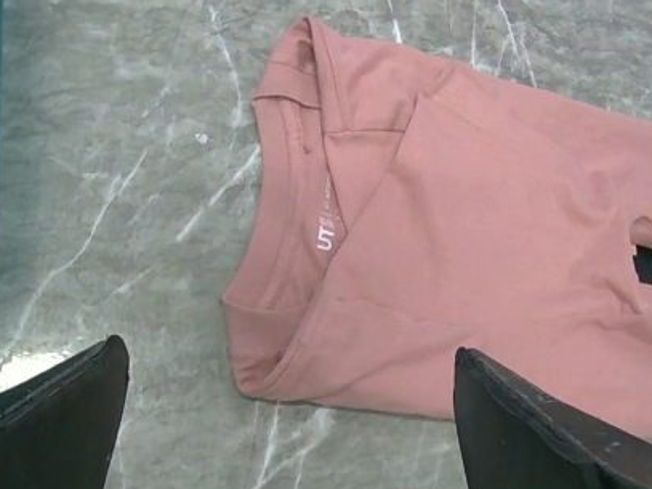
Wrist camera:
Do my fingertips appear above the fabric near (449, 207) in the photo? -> Nope.
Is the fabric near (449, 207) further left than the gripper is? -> nope
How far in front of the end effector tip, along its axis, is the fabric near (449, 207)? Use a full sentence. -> The forward offset of the fabric near (449, 207) from the gripper's fingertips along the tool axis is 0.217 m.
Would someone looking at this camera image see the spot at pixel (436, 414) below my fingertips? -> Yep.
